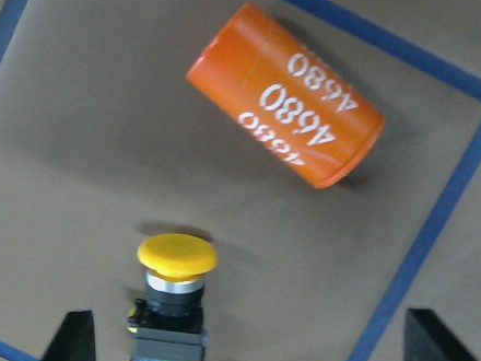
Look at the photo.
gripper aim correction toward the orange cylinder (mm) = 14 to the right; 71 up
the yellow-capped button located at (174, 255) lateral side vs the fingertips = left
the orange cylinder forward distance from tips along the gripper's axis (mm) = 56
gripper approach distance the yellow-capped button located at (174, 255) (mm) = 76
